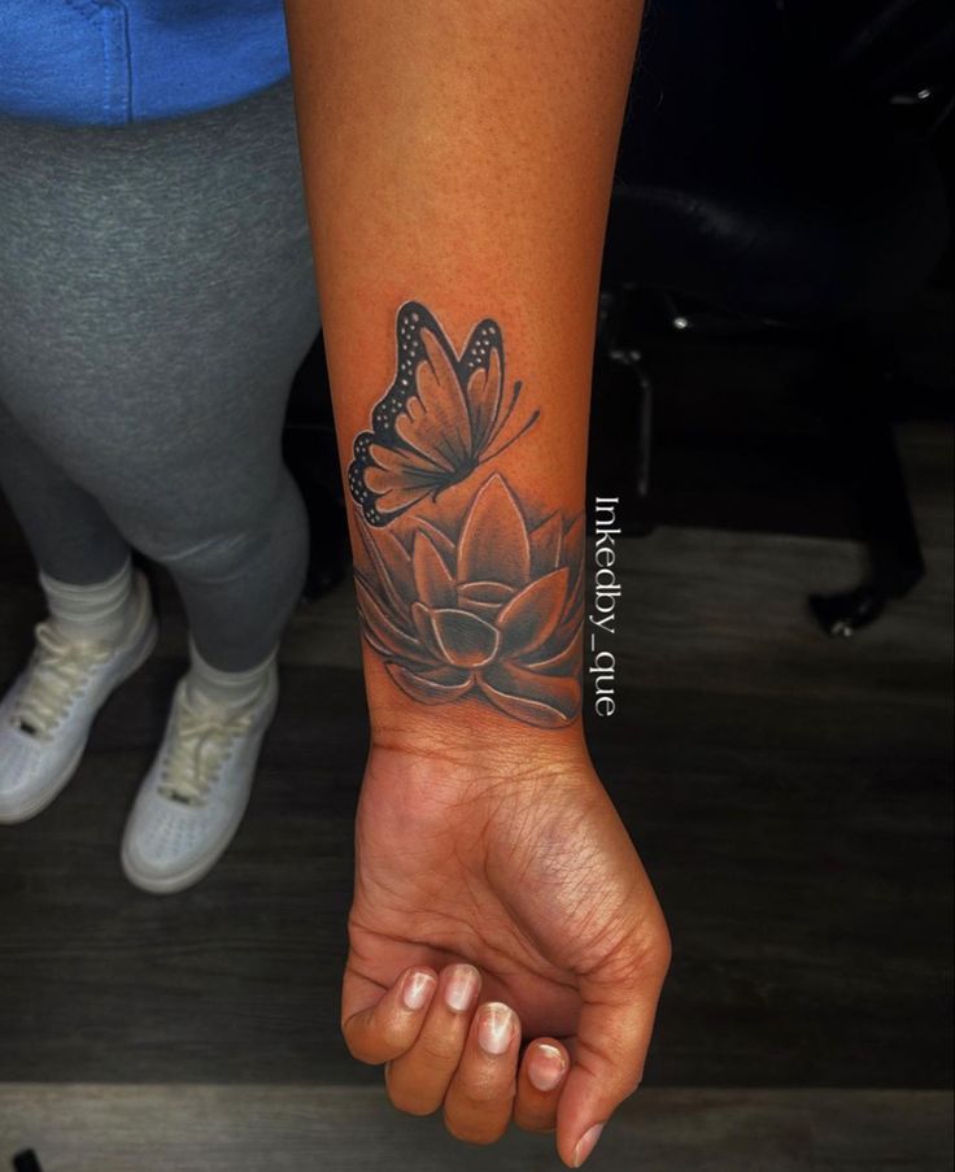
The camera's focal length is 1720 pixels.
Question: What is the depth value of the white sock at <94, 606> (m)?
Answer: Roughly 1.414 m from the viewpoint.

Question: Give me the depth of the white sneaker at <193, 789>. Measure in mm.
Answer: The camera is 1434 mm from the white sneaker at <193, 789>.

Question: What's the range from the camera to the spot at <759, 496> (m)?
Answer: The camera is 1.757 m from the spot at <759, 496>.

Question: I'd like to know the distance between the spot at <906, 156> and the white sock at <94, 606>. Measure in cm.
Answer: Best guess: 73.1 cm.

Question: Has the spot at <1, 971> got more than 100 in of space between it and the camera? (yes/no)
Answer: No.

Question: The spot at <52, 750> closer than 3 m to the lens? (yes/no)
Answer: Yes.

